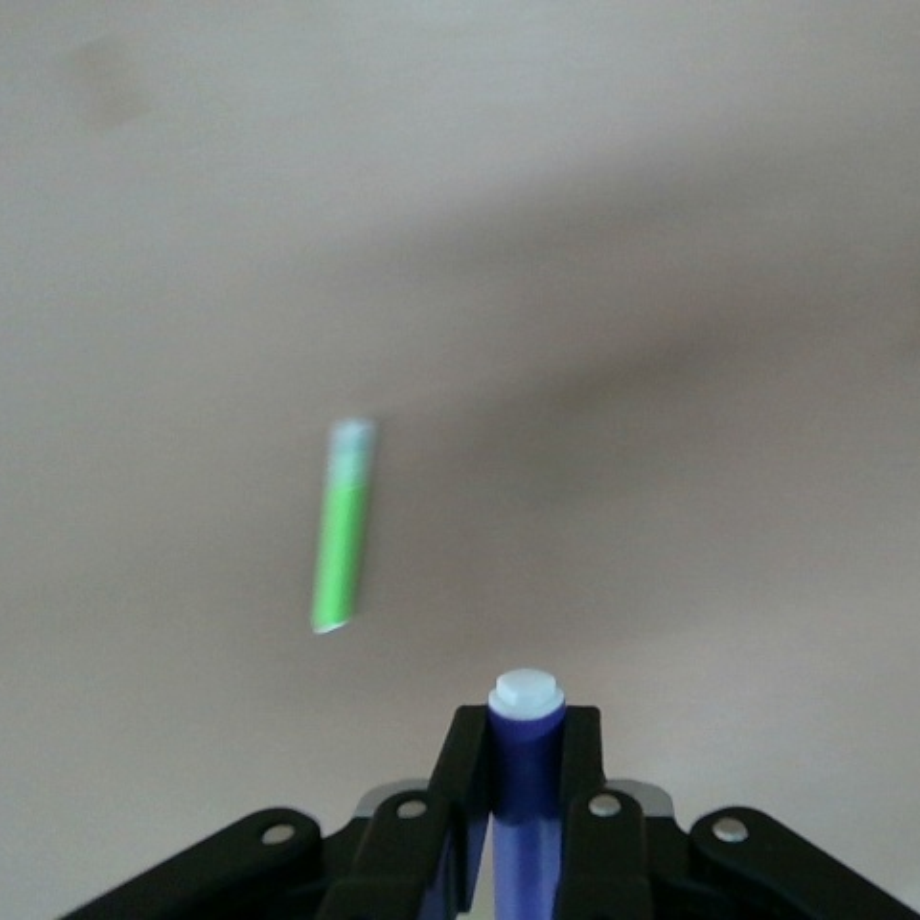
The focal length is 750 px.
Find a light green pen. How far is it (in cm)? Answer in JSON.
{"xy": [344, 528], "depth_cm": 40.8}
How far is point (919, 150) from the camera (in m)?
0.33
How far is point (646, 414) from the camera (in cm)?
39.0
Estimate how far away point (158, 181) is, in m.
0.33
